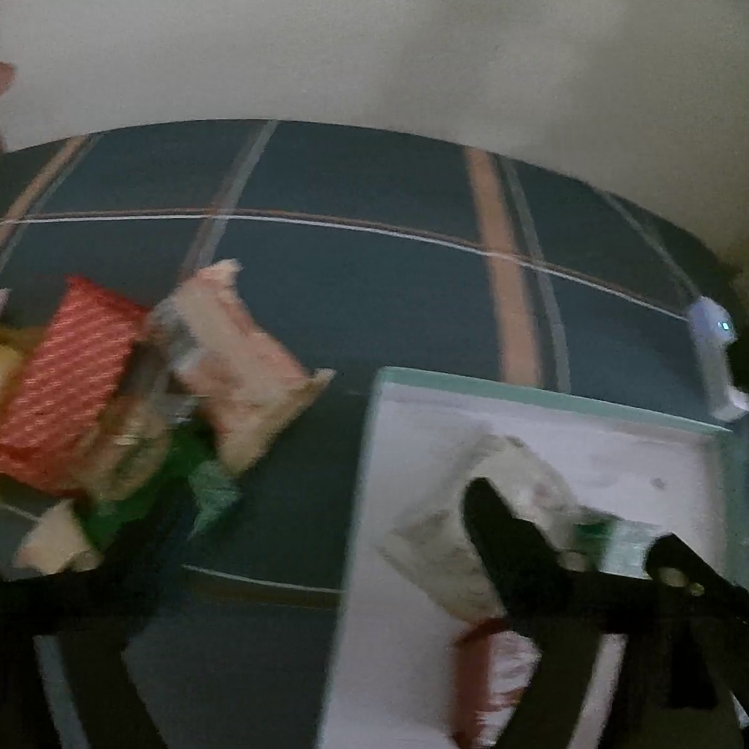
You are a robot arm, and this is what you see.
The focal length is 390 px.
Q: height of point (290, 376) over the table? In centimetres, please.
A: 3.3cm
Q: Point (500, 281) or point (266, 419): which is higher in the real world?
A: Point (266, 419)
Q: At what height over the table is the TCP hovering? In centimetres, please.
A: 5.5cm
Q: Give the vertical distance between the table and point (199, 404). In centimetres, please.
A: 2.9cm
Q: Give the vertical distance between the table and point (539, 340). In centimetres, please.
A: 0.0cm
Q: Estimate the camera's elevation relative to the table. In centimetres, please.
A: 18.8cm
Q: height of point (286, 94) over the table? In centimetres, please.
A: 2.9cm
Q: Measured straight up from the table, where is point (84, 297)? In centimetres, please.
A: 3.0cm
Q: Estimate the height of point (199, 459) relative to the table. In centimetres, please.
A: 2.5cm
